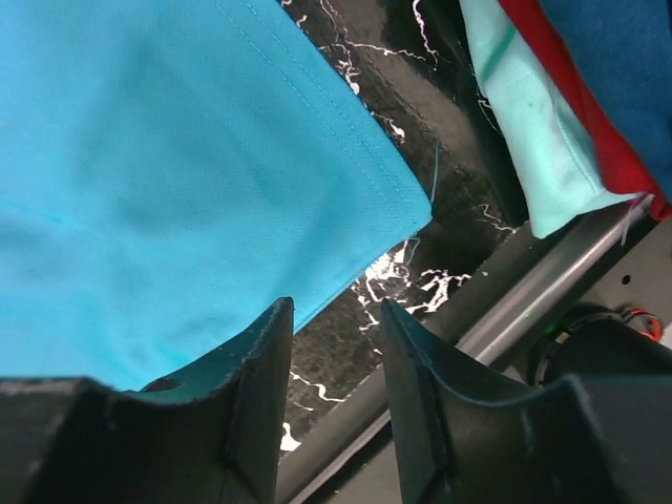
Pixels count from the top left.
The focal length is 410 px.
Input: What's the spacing between the jaw tips and the red t-shirt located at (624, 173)? A rough figure will do. Tell me briefly.
Output: approx 14 centimeters
Input: distance from fingertips to the cloth located at (200, 173)? A rough figure will do. Answer in a sentence.
Output: I estimate 8 centimeters.
